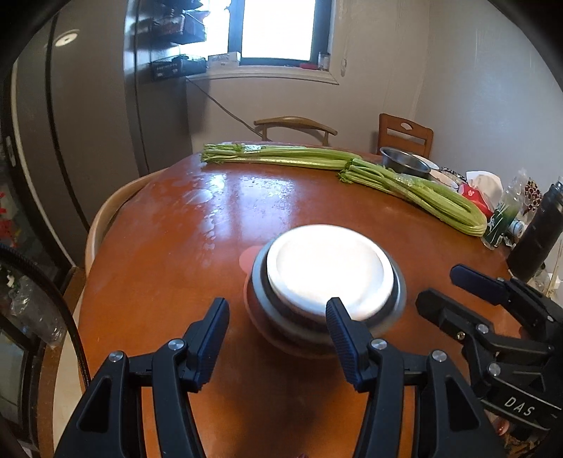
Compute the depth of the spot at x=311, y=205 in camera coordinates. Answer in a sentence. -> The range from the camera to the spot at x=311, y=205 is 39.8cm.
Given the spot at x=268, y=309 and the spot at x=233, y=264, return the one closer to the camera. Answer in a sentence. -> Comparing how far the spot at x=268, y=309 and the spot at x=233, y=264 are from the camera, the nearer is the spot at x=268, y=309.
Please verify whether the lens is less than 10cm from the spot at x=278, y=251. Return a boolean. -> false
camera distance: the spot at x=385, y=347 less than the spot at x=198, y=272? Return a boolean. -> true
How much distance separates the camera from the spot at x=450, y=266? Answer in a sentence. -> The spot at x=450, y=266 appears at a camera distance of 30.6cm.
What is the Euclidean distance between the spot at x=198, y=272 and the spot at x=450, y=266? Answer in a sentence. -> The real-world distance between the spot at x=198, y=272 and the spot at x=450, y=266 is approximately 42.4cm.
Distance of the spot at x=278, y=251 relative to the spot at x=233, y=264? Answer in a sentence. -> The 3D distance between the spot at x=233, y=264 and the spot at x=278, y=251 comes to 11.9cm.
